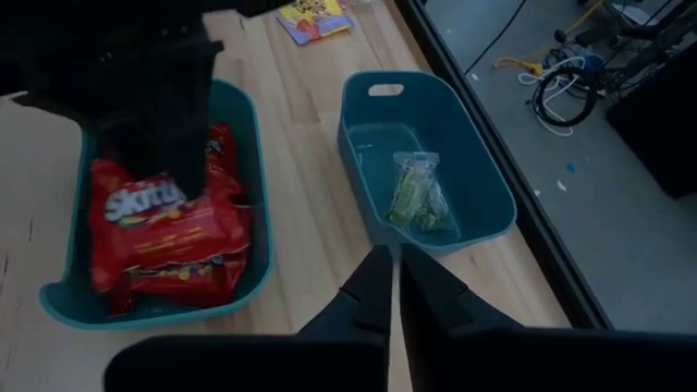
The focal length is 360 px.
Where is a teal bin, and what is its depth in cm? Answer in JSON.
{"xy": [415, 120], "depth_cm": 33.4}
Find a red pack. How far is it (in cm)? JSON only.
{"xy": [156, 229], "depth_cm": 19.3}
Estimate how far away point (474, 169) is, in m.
0.288
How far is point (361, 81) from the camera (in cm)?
28.6
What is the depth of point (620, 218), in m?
1.644
